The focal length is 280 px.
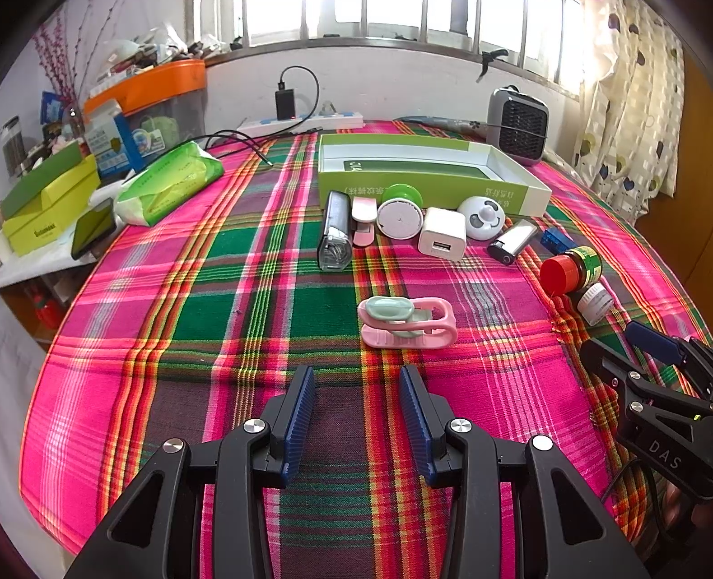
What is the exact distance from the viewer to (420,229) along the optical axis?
0.197 meters

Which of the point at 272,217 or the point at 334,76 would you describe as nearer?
the point at 272,217

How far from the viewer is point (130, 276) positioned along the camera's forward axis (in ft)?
0.588

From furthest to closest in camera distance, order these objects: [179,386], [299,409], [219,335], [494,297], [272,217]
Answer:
[272,217] → [494,297] → [219,335] → [179,386] → [299,409]

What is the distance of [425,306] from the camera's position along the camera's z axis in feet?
0.435

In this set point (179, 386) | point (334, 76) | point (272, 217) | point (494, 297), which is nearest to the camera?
point (179, 386)

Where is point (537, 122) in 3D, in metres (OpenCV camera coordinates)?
(0.306, -0.290, 0.336)

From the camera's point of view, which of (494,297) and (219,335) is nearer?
(219,335)

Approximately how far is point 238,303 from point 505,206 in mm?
254

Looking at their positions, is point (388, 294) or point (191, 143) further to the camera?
point (191, 143)

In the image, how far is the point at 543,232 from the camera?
232mm

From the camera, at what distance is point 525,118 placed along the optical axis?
335 millimetres

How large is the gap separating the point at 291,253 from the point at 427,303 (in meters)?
0.107

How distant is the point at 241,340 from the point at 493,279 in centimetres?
16.6

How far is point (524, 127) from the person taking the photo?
347 mm

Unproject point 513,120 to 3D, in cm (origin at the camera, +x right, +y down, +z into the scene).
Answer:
(25.7, -28.3, 34.3)

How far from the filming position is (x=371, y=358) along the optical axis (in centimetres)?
13.5

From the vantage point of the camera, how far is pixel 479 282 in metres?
0.175

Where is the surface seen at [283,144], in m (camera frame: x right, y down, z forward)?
(-0.121, -0.244, 0.409)

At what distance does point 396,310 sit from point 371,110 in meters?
0.626

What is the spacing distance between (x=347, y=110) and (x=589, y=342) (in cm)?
66.2

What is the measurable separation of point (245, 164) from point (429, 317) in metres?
0.338

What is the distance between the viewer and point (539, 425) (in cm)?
10.4
